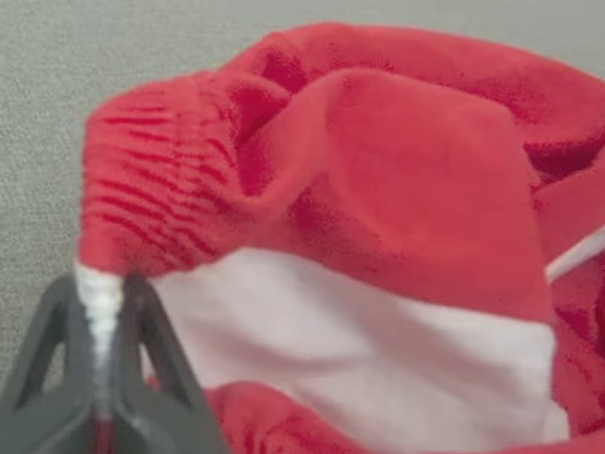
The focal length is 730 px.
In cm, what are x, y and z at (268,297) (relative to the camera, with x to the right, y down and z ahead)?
(-0.6, 1.2, 13.1)

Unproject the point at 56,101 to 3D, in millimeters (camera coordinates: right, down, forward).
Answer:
(-82, -44, 238)

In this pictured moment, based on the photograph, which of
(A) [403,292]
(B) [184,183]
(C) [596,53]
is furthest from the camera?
(C) [596,53]

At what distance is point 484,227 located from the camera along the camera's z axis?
0.472ft

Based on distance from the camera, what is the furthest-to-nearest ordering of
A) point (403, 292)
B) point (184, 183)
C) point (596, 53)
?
point (596, 53) > point (403, 292) > point (184, 183)

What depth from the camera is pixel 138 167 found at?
10.6 centimetres

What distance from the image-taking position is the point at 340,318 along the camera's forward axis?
13.7 cm

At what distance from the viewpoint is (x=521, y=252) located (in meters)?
0.146

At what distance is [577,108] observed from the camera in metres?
0.209

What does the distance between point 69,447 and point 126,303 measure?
26 millimetres

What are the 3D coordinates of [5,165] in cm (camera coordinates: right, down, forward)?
(-8.7, -2.0, 20.4)

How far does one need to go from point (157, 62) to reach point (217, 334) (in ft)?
0.592

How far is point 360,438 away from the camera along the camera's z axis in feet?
0.462

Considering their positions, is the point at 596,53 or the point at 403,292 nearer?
the point at 403,292

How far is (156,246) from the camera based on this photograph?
10.5 cm

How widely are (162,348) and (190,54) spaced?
0.225m

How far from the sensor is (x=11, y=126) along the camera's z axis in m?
0.219

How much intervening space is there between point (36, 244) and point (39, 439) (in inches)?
4.98

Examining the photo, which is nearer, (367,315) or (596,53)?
(367,315)

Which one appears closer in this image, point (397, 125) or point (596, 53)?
point (397, 125)

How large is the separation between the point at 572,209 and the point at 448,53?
0.047 metres

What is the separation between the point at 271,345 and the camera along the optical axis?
5.25 inches

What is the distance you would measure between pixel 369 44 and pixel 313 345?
0.227ft
